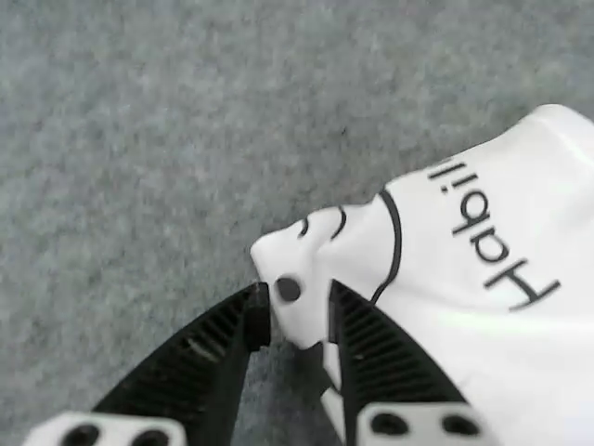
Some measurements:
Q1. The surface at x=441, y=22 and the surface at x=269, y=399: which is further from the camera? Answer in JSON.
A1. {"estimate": "surface at x=441, y=22"}

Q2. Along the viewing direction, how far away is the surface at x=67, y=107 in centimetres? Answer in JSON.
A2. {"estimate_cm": 16}

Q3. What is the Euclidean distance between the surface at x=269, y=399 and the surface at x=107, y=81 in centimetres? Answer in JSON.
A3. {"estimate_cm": 14}

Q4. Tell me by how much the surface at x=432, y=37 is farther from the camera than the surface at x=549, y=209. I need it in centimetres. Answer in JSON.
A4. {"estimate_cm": 6}

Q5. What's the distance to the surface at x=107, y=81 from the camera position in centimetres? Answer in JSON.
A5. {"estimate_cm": 17}

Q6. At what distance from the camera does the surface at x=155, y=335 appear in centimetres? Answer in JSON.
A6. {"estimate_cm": 14}

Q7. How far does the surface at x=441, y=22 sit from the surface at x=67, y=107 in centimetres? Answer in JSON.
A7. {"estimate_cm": 19}

